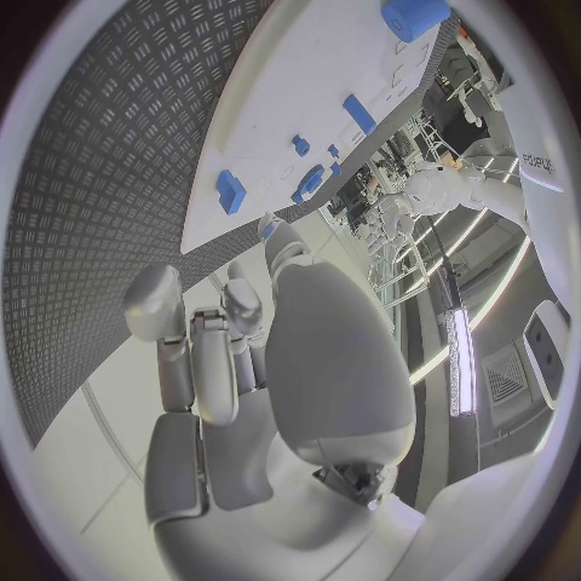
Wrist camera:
### What's the depth to the surface at (228, 207)? Reply in plain English.
The distance between the lens and the surface at (228, 207) is 12.6cm.

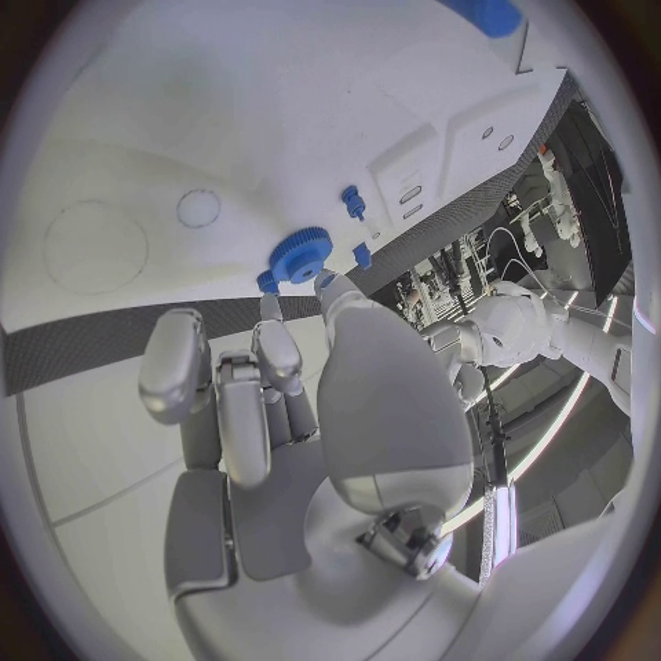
### What's the depth to the blue gear located at (296, 254)? Reply in plain English.
The distance between the lens and the blue gear located at (296, 254) is 14.7cm.

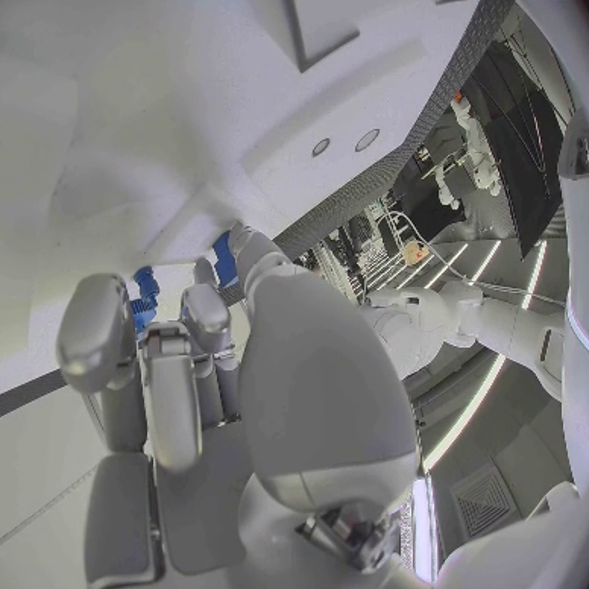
### What's the depth to the surface at (284, 132)? Reply in plain English.
The distance between the lens and the surface at (284, 132) is 8.6cm.

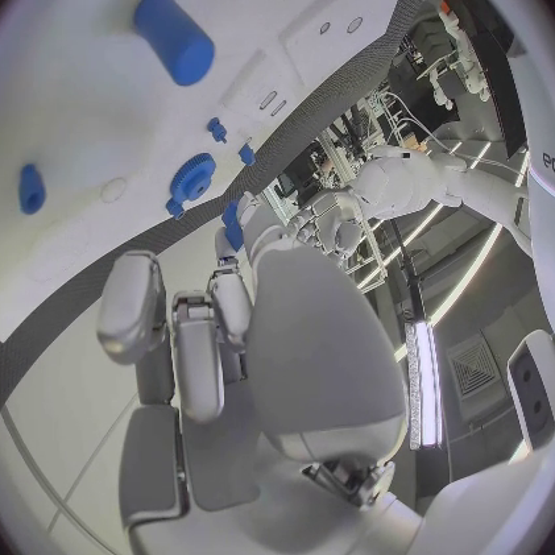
### What's the depth to the gear located at (193, 175)? Reply in plain English.
The distance between the lens and the gear located at (193, 175) is 17.1cm.

